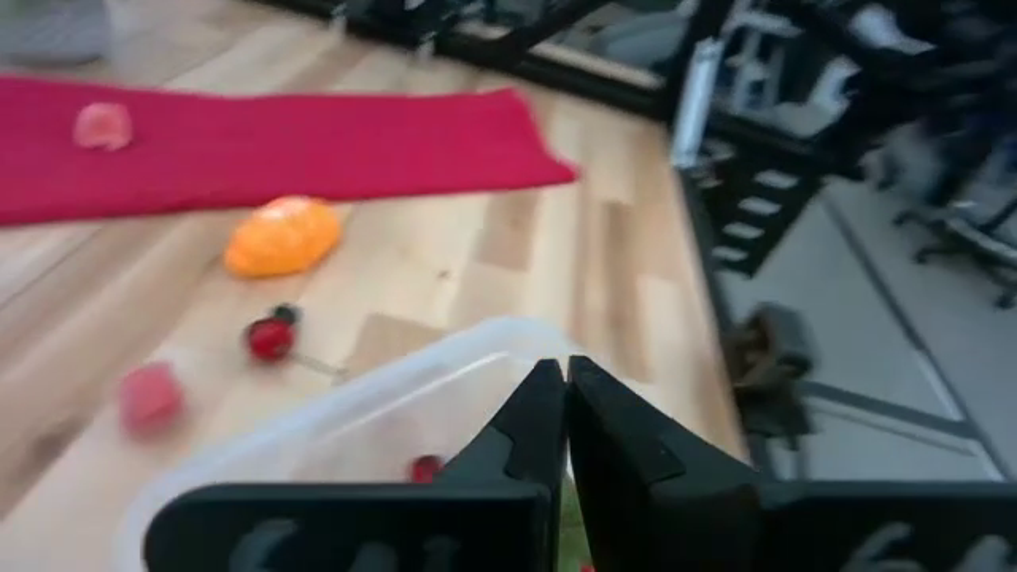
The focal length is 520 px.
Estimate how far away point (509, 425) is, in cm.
7.4
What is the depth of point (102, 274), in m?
0.276
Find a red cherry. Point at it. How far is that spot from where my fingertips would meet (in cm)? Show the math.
Where the fingertips would meet: at (561, 381), depth ≈ 11.0 cm
Red cherry: at (270, 332), depth ≈ 25.4 cm
Forward = object depth − fingertip depth = 25.4 − 11.0 = 14.4 cm
Right of the fingertips ≈ -13.0 cm
Down from the fingertips ≈ 0.2 cm
Total distance = √(forward² + right² + down²) = √(14.4² + (-13.0)² + 0.2²) = 19.4 cm
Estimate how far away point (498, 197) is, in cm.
42.9
